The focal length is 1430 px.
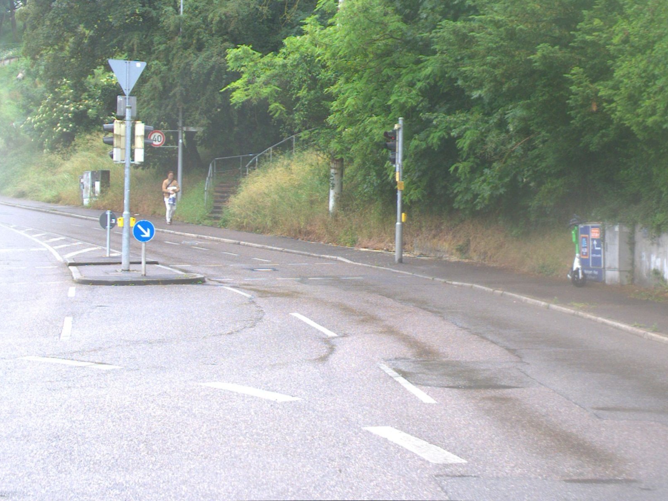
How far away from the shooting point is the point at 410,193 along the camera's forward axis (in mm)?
38536

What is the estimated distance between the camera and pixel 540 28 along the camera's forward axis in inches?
944

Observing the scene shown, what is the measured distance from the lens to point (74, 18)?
2047 inches

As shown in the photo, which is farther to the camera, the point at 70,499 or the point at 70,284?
the point at 70,284

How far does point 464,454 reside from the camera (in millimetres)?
9473

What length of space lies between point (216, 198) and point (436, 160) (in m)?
16.8

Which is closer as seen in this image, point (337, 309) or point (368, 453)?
point (368, 453)

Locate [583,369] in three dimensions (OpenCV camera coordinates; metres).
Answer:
(2.54, 1.21, 14.56)

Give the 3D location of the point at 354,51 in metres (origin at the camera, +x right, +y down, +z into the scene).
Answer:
(0.46, -4.53, 32.76)

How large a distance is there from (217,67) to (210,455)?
41165mm

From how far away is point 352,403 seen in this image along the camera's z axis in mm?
11892

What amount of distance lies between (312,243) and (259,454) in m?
29.6

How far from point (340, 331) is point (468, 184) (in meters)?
15.2

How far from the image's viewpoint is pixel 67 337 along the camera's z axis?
1735 centimetres

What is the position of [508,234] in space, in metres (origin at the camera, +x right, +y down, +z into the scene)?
(4.01, -0.37, 32.85)

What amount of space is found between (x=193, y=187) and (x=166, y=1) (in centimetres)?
921

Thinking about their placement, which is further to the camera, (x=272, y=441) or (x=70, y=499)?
(x=272, y=441)

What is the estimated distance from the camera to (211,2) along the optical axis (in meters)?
50.1

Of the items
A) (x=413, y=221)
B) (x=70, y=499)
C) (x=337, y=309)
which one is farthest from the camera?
(x=413, y=221)

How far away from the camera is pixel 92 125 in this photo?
222 ft

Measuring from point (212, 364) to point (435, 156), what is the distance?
764 inches

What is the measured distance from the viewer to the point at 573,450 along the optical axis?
383 inches

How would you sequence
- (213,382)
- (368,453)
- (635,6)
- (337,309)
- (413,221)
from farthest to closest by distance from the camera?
1. (413,221)
2. (635,6)
3. (337,309)
4. (213,382)
5. (368,453)
